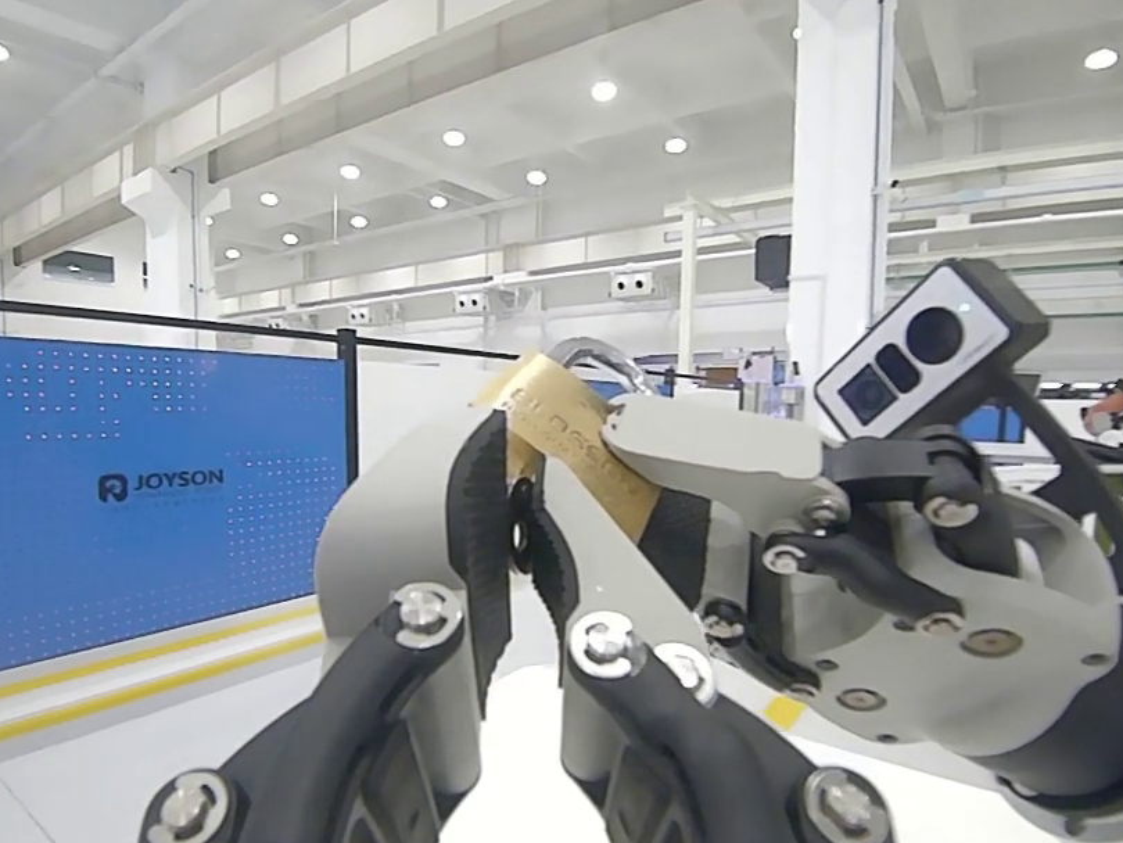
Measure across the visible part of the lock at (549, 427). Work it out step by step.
Physical span ≈ 3.9 cm
Edges: (491, 397), (641, 475)
Span in the image = √((641 − 491)² + (475 − 397)²) = 169 px
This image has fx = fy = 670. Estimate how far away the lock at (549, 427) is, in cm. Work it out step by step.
Depth = focal length × physical span ÷ span in the image = 670 × 3.9 ÷ 169 = 15.5 cm
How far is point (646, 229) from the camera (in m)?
6.372
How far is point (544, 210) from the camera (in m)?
6.719
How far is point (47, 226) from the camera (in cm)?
668.5
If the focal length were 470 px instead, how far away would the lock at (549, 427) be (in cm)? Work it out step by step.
Depth = focal length × physical span ÷ span in the image = 470 × 3.9 ÷ 169 = 10.8 cm
